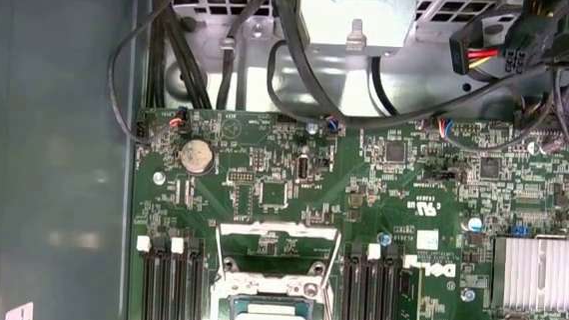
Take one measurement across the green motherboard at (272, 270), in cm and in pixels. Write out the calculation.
Physical size: about 22.6 cm
Opposite edges: (131, 260), (493, 286)
Size in pixels = sqrt((493 - 131)^2 + (286 - 260)^2) = 363 px
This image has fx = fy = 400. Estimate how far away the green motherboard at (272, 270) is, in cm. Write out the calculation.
Depth = focal length * physical size / size in pixels = 400 * 22.6 / 363 = 24.9 cm
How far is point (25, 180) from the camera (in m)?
0.14
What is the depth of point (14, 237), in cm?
13.7
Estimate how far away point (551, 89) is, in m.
0.23
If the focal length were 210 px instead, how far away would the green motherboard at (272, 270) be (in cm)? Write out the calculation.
Depth = focal length * physical size / size in pixels = 210 * 22.6 / 363 = 13.1 cm
